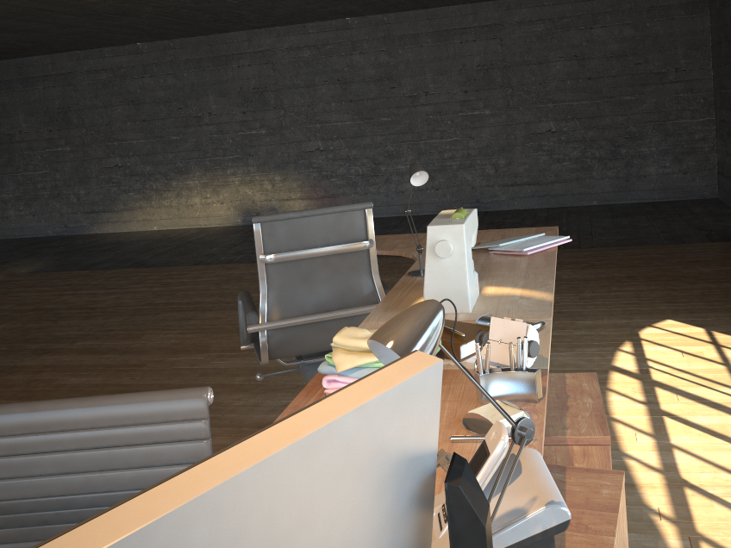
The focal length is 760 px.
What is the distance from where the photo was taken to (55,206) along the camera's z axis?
1117 cm

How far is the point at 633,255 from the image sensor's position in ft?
19.7

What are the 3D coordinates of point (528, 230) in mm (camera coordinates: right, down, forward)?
(741, -196, 3431)

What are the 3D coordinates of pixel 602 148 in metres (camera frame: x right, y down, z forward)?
(2.88, -1.51, 9.02)

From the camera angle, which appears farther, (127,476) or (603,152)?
(603,152)

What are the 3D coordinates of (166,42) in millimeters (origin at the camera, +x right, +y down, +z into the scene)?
(-2706, -3137, 10148)

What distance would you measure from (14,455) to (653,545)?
5.83 ft

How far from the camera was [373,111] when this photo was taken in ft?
31.6

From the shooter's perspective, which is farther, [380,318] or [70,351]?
[70,351]

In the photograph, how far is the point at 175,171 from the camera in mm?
10553

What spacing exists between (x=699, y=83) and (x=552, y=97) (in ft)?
5.56

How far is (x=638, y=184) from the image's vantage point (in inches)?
355

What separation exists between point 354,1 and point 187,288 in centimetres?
367

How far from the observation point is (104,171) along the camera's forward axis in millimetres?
10834

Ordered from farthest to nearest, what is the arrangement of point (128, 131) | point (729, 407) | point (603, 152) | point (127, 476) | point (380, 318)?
point (128, 131) → point (603, 152) → point (729, 407) → point (380, 318) → point (127, 476)

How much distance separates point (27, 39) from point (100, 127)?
6.67ft

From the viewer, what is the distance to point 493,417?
147 cm

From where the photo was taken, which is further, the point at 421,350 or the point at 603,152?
the point at 603,152

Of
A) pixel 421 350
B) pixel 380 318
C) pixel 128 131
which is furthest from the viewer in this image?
pixel 128 131

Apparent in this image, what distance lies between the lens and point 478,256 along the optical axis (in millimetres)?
2991

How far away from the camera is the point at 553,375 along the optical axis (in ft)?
7.05

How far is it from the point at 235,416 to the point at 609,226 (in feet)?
17.3

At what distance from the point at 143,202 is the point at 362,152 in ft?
10.8
